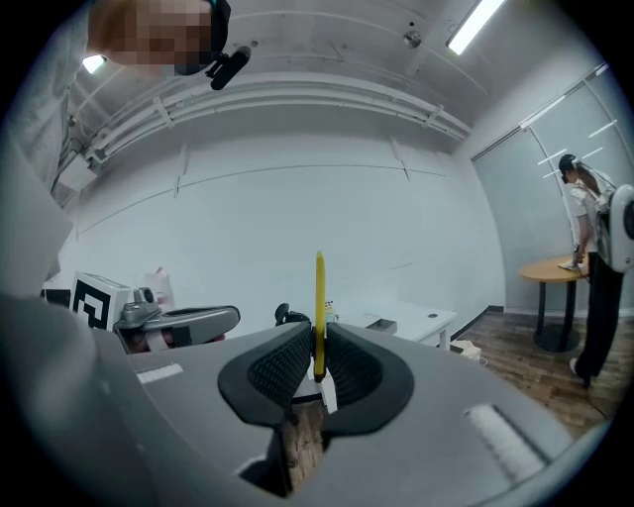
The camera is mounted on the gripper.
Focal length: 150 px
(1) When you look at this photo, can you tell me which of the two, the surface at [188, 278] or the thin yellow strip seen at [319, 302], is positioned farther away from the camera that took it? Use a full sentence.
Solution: When the surface at [188, 278] and the thin yellow strip seen at [319, 302] are compared by camera distance, the farther is the surface at [188, 278].
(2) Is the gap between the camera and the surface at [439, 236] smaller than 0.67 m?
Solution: nope
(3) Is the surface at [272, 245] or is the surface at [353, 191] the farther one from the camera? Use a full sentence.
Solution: For the surface at [272, 245] versus the surface at [353, 191], the deeper object is the surface at [353, 191].
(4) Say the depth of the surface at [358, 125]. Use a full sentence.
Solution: The distance from the camera to the surface at [358, 125] is 1.59 m.
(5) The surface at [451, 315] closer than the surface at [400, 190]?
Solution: yep
